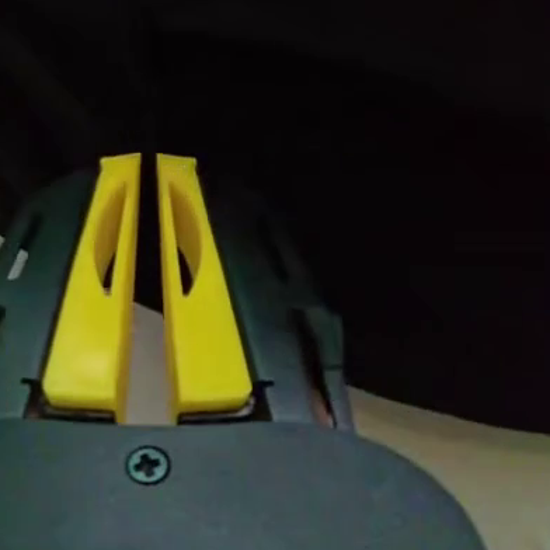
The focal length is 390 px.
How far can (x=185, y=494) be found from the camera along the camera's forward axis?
0.05 metres

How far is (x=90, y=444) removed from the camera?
2.06 inches

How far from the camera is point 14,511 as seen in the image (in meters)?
0.04

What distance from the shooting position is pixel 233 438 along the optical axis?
0.06m

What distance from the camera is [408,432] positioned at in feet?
0.87

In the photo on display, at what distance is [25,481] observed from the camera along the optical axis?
0.05 metres

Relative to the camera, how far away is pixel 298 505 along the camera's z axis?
56mm
